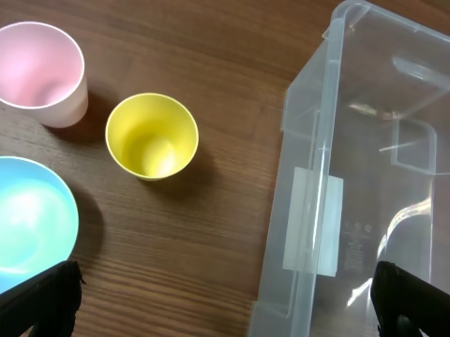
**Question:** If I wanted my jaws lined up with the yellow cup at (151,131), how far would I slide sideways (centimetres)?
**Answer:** left: 8.3 cm

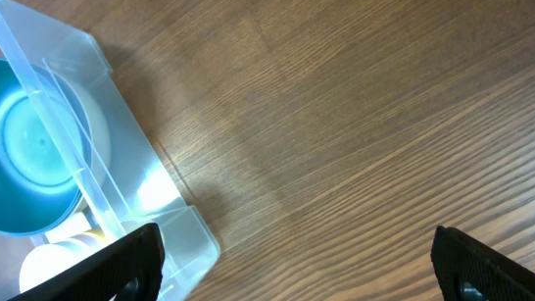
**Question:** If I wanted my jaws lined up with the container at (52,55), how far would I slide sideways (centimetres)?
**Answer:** left: 25.9 cm

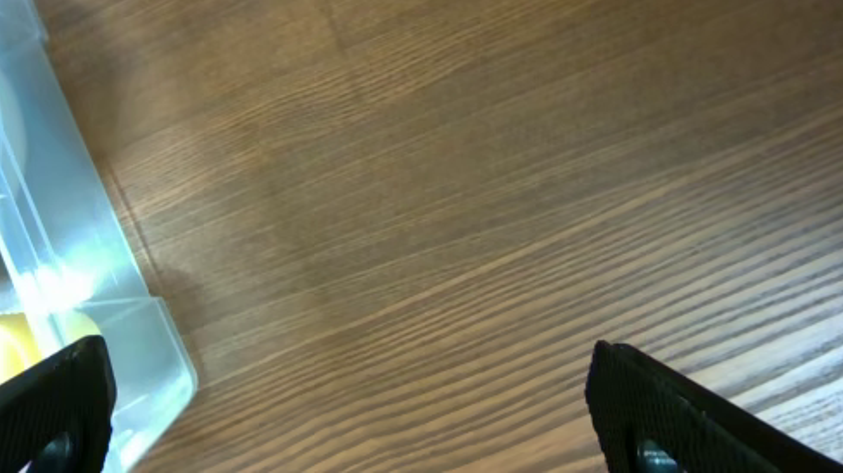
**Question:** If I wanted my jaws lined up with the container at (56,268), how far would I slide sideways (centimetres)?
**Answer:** left: 15.0 cm

